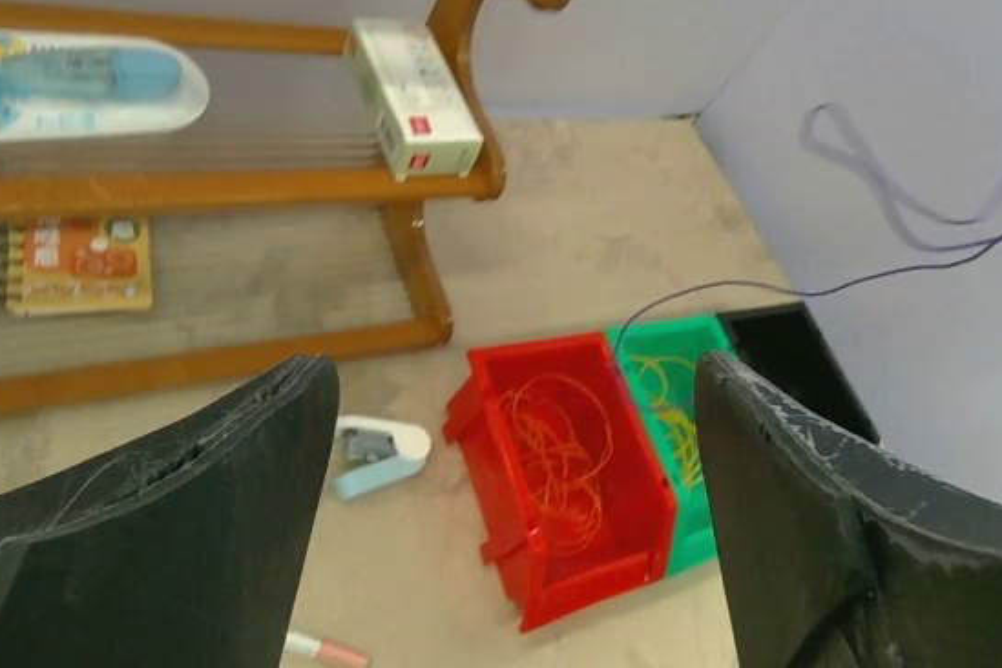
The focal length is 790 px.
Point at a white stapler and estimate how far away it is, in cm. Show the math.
Location: (384, 444)
Edge pixels: (348, 457), (426, 460)
Size in pixels = √((426 − 348)² + (460 − 457)²) = 78 px
Physical size ≈ 5.3 cm
Depth = focal length × physical size / size in pixels = 790 × 5.3 / 78 = 53.7 cm
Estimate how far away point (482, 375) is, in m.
0.536
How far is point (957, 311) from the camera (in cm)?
78.2
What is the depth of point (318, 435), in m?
0.136
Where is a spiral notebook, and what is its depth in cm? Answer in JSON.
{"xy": [77, 258], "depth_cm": 50.4}
